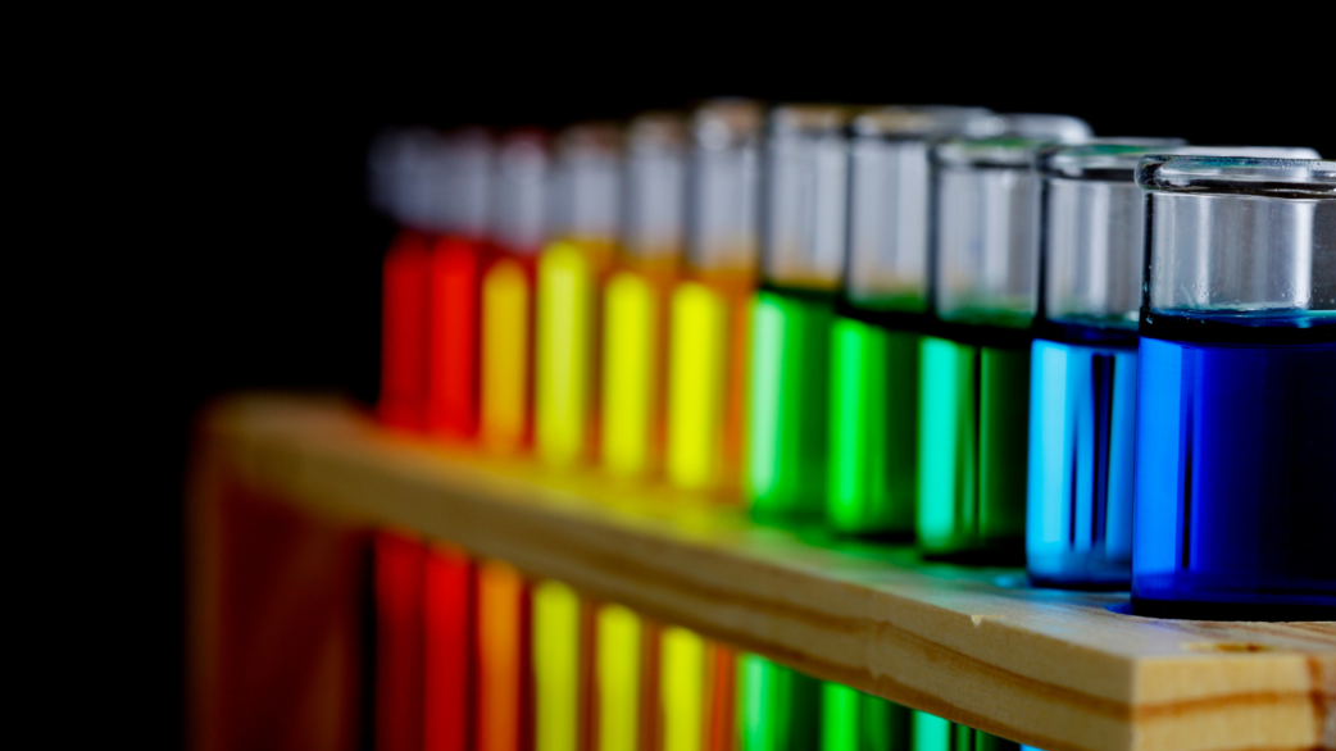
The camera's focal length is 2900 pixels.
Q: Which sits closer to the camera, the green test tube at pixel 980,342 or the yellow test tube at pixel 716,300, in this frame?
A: The green test tube.
